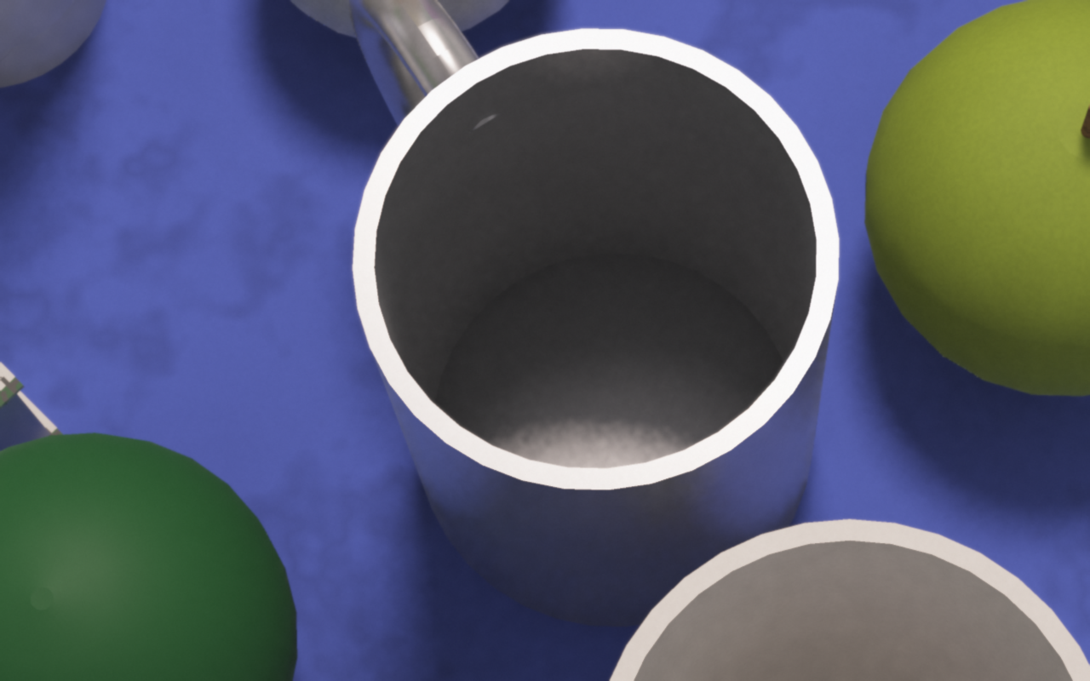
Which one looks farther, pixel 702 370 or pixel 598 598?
pixel 702 370

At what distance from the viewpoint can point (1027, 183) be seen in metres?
0.45

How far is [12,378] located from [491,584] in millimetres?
88

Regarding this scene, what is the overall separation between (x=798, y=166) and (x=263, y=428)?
13.3 centimetres

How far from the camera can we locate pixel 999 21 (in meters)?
0.47

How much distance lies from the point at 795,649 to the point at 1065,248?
2.94 inches

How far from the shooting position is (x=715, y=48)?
521 mm

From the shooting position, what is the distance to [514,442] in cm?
49.7

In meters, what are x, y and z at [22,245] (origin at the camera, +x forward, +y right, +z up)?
(0.517, -0.094, 0.017)

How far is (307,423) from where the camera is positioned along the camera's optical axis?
50.4 centimetres

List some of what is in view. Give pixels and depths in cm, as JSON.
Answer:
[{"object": "mug", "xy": [592, 303], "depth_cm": 50.4}]

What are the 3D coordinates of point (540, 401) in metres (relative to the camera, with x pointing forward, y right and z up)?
(0.499, -0.001, -0.011)

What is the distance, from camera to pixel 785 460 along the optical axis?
0.44 m

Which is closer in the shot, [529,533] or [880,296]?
[529,533]

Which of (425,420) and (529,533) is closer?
(425,420)

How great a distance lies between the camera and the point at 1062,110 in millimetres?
449

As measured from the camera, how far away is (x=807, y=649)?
0.45 metres

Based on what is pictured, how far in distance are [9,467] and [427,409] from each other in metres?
0.08
